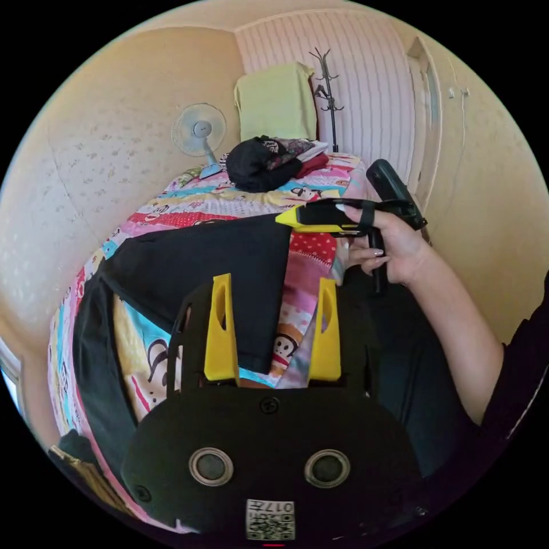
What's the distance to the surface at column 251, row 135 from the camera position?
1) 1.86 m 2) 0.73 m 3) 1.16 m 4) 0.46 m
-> 1
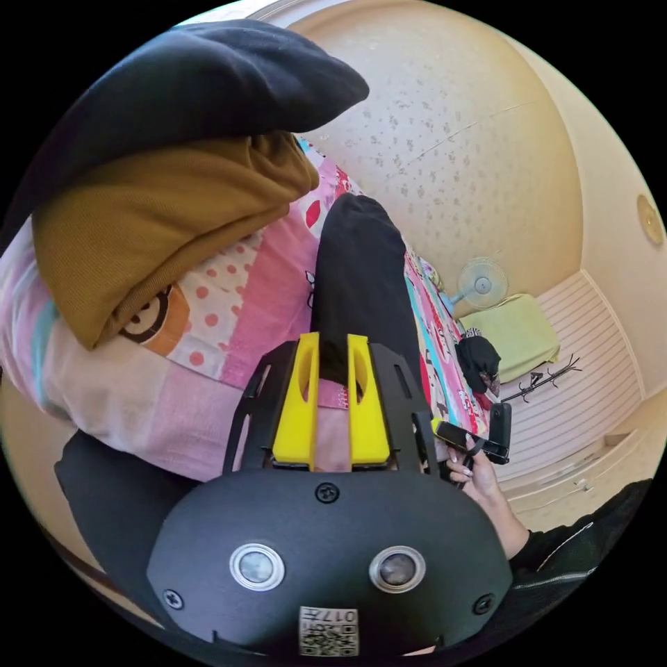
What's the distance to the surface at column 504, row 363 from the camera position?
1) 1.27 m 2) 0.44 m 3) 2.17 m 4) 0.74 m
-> 3
